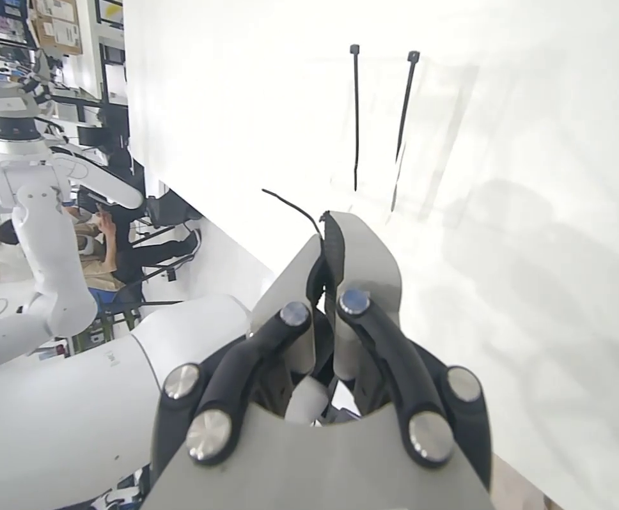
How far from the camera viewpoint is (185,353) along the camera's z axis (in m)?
0.505

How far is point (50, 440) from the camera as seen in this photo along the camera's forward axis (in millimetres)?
398

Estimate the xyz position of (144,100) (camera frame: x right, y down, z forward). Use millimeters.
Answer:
(-341, -329, 605)

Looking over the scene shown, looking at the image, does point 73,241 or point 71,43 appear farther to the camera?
point 71,43

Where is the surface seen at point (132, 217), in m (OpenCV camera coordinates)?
(-1.318, -0.298, 2.251)

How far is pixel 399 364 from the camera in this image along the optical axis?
6.8 cm

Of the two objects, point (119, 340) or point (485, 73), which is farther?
point (119, 340)

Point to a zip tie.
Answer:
(290, 204)

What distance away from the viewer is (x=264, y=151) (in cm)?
31.6

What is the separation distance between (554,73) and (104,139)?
3286 mm

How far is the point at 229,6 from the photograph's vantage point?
1.049ft

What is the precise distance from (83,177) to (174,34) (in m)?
1.697

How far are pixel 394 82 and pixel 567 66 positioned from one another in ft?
0.315

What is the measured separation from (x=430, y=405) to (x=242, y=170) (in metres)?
0.343

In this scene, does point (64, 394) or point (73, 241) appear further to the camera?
point (73, 241)

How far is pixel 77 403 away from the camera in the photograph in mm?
435

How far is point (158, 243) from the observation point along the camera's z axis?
111.69 inches

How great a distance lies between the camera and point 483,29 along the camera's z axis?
0.143 m
